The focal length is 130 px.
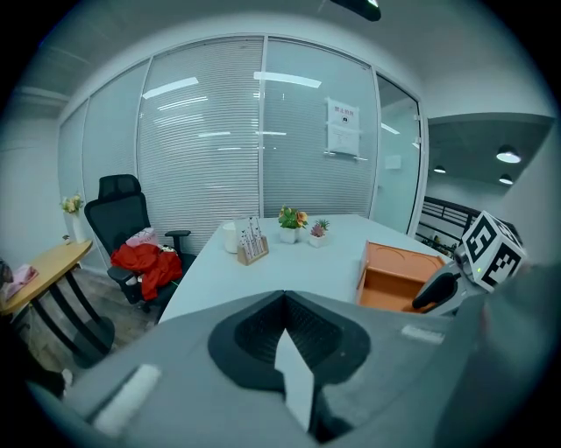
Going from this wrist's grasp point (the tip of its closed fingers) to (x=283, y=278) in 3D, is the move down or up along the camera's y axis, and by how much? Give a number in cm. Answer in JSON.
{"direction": "down", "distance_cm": 8.1}

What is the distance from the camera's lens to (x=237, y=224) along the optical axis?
0.363 metres

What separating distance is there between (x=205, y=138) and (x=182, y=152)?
0.665 feet

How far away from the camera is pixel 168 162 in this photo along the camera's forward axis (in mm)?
761

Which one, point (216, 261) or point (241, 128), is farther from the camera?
point (241, 128)

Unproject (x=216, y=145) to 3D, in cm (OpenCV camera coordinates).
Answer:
(-47.5, -57.9, 79.7)

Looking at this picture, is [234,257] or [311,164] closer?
[234,257]

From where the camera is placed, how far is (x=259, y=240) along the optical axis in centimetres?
42.1

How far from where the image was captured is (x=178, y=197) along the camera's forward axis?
86.4 cm

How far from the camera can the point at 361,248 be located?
0.463 metres

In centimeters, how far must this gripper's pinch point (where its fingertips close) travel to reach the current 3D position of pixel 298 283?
22.1

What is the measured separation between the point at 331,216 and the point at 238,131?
0.896 m

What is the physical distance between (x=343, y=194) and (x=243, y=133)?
941 millimetres

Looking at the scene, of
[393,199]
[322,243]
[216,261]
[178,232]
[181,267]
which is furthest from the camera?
[393,199]

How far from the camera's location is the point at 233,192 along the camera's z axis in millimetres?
932

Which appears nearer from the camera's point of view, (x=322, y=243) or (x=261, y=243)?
(x=261, y=243)

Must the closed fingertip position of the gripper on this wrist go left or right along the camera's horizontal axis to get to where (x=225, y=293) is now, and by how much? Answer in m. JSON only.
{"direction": "left", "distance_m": 0.139}

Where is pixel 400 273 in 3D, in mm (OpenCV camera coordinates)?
(258, 103, 227)

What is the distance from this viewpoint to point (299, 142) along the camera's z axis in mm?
888

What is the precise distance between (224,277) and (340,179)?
1106mm

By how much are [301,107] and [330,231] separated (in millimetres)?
946

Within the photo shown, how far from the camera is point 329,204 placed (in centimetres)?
110.2

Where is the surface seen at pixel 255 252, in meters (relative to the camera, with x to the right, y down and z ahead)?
(-0.087, 0.081, 0.409)

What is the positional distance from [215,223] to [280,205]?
54.4 cm

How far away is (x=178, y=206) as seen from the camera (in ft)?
2.911

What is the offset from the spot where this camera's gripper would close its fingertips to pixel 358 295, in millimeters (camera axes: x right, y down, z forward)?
(140, 82, 114)

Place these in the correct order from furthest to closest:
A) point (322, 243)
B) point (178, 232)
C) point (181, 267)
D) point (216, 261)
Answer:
1. point (178, 232)
2. point (181, 267)
3. point (322, 243)
4. point (216, 261)
